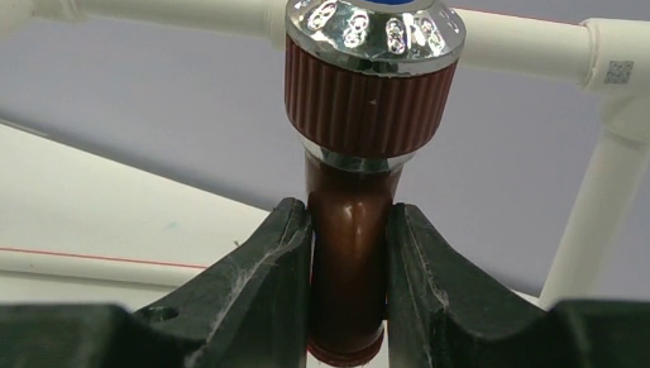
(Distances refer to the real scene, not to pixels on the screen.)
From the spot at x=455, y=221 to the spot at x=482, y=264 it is 6.4 centimetres.
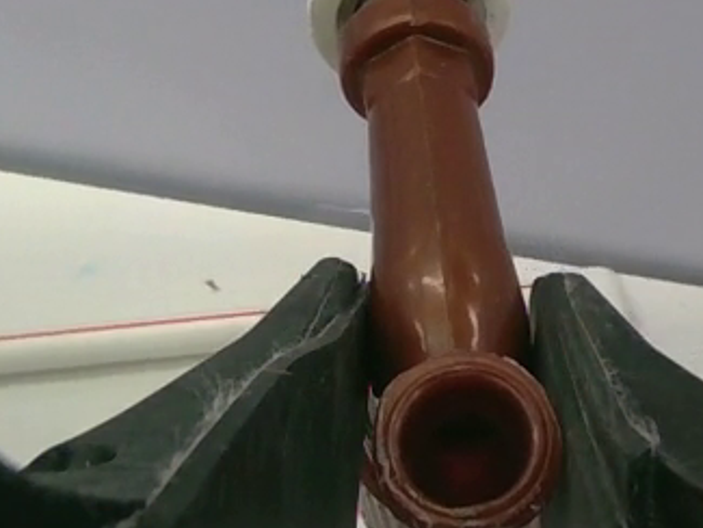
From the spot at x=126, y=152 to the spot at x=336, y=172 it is 15.7 centimetres.
